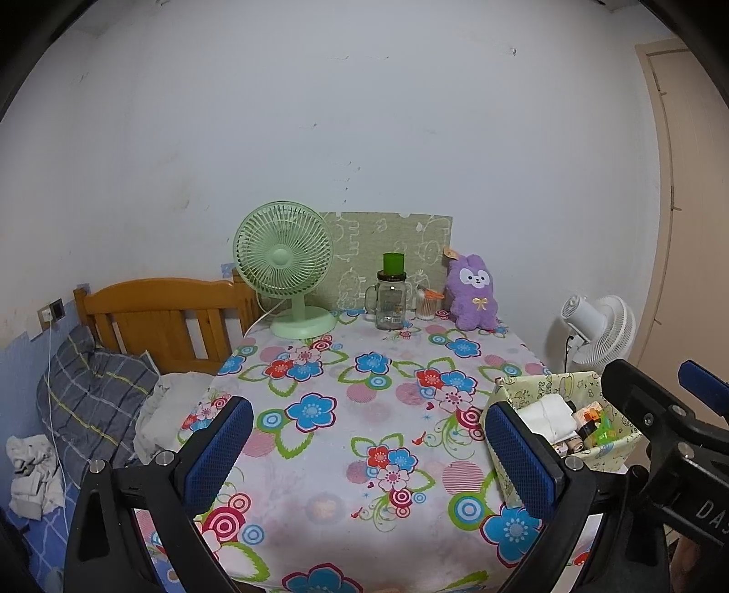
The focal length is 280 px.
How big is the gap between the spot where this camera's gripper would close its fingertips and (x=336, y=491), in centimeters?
24.8

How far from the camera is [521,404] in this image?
0.355m

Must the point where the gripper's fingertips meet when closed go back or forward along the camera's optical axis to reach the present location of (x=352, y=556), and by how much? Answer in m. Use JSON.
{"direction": "forward", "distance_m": 0.085}

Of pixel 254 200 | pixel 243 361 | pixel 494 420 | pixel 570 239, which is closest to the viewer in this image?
pixel 494 420

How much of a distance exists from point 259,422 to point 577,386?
51.3 cm

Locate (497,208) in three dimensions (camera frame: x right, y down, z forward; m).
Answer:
(0.387, -0.328, 0.728)

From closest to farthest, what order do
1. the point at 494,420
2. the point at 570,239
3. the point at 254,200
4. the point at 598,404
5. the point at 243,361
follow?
the point at 494,420 → the point at 598,404 → the point at 243,361 → the point at 254,200 → the point at 570,239

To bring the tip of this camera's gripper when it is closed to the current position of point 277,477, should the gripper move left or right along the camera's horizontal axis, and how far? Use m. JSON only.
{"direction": "left", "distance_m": 0.117}

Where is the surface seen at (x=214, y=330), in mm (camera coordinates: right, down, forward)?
(-498, 39, 817)

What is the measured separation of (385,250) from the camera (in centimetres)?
77.7

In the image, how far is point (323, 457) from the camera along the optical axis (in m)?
0.349

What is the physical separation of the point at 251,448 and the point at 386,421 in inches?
8.25

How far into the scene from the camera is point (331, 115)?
61.3cm

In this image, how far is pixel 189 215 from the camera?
697 millimetres

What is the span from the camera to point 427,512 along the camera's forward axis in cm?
26.7

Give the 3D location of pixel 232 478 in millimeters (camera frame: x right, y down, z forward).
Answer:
(-180, 212, 297)

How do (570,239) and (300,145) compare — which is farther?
(570,239)

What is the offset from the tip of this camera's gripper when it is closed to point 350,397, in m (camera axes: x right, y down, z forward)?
(-0.029, 0.101, 0.341)

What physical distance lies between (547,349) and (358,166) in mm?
932

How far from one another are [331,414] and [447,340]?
355 mm

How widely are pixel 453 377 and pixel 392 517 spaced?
313 mm

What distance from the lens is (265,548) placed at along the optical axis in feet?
0.697

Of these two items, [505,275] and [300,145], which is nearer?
[300,145]

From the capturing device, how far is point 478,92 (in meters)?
0.579

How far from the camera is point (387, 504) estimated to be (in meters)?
0.280

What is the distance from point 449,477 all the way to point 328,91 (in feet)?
2.951

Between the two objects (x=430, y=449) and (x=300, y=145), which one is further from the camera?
(x=300, y=145)
